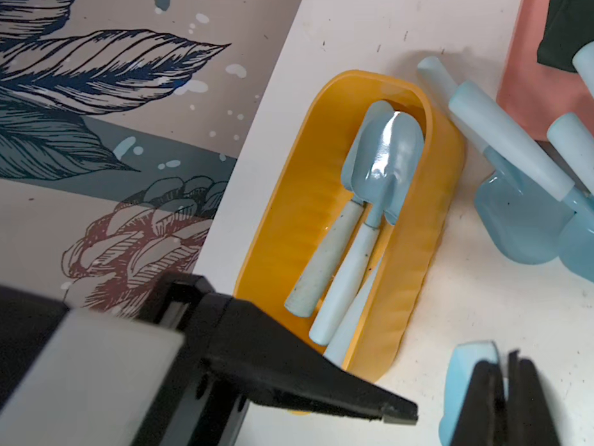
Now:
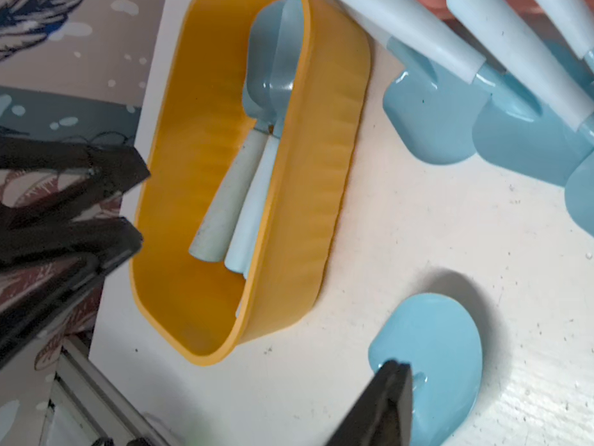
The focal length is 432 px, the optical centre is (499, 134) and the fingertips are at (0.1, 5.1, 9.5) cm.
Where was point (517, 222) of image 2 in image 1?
[588, 325]
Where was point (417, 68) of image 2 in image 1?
[506, 175]
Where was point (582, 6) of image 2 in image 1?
out of view
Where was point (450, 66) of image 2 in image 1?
[544, 185]
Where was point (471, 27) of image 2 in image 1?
[567, 157]
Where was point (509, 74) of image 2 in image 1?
[593, 197]
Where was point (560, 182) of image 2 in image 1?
out of view
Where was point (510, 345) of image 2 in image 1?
[573, 437]
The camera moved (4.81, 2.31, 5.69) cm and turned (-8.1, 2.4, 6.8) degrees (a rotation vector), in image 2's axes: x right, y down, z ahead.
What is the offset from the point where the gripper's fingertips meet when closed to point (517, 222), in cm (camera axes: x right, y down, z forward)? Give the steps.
Same point in image 1: (588, 325)
Lens distortion: small
With the camera's turn undone = (588, 325) rotated by (8.1, -2.4, -6.8) degrees = (583, 245)
Shift in x = 583 − 517 = 66 px
Pixels from centre = 583 − 499 = 84 px
Depth = (focal length × move right − pixels from centre × move ahead) / shift = (432 × 4.81 − 84 × 5.69) / 66 = (2077.92 − 477.96) / 66 = 1599.96 / 66 = 24.2 cm
Right of the camera ≈ 1.0 cm
Down from the camera ≈ 4.6 cm
From the fingertips = (right, down, depth) − fingertips = (1.0, 4.6, 24.2) − (0.1, 5.1, 9.5) = (0.9, -0.5, 14.7) cm
Between the fingers? no
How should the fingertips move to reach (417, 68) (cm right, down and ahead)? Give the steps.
Same point in image 1: (506, 175)
Lens distortion: small
With the camera's turn undone = (506, 175) rotated by (8.1, -2.4, -6.8) degrees = (489, 114)
Shift in x = 489 − 417 = 72 px
Pixels from centre = 489 − 499 = -10 px
Depth = (focal length × move right − pixels from centre × move ahead) / shift = (432 × 4.81 − (-10) × 5.69) / 72 = (2077.92 − (-56.9)) / 72 = 2134.82 / 72 = 29.7 cm
Right of the camera ≈ -5.7 cm
Down from the camera ≈ -4.2 cm
From the fingertips = (right, down, depth) − fingertips = (-5.7, -4.2, 29.7) − (0.1, 5.1, 9.5) = (-5.8, -9.3, 20.2) cm
Between the fingers? no
